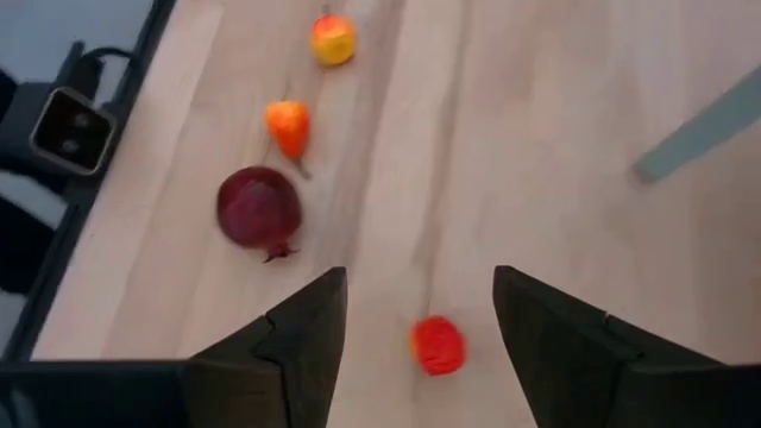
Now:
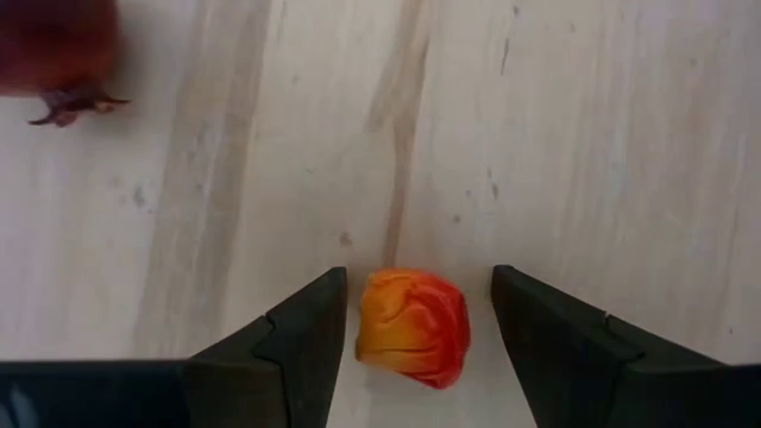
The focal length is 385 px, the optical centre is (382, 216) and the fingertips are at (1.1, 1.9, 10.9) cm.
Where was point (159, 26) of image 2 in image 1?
[312, 217]
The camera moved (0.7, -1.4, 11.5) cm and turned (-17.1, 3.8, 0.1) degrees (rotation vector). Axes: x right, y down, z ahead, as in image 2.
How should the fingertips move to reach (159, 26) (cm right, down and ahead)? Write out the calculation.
Same point in image 1: (312, 217)
Lens distortion: small
Corrected for the turn = (312, 217) rotated by (17.1, -3.8, -0.1) degrees = (281, 98)
Shift in x = 281 - 159 = 122 px
Pixels from centre = 281 - 382 = -101 px
Depth = (focal length * move right - pixels from centre * move ahead) / shift = (385 * 0.7 - (-101) * 11.5) / 122 = (269.5 - (-1161.5)) / 122 = 1431 / 122 = 11.7 cm
Right of the camera = (x - centre x) * depth / focal length = (159 - 382) * 11.7 / 385 = -6.8 cm
Down from the camera = (y - centre y) * depth / focal length = (26 - 216) * 11.7 / 385 = -5.8 cm
Offset = (right, down, depth) - fingertips = (-6.8, -5.8, 11.7) - (1.1, 1.9, 10.9) = (-7.9, -7.7, 0.8) cm
If I closed now, would that point be between the fingertips? no
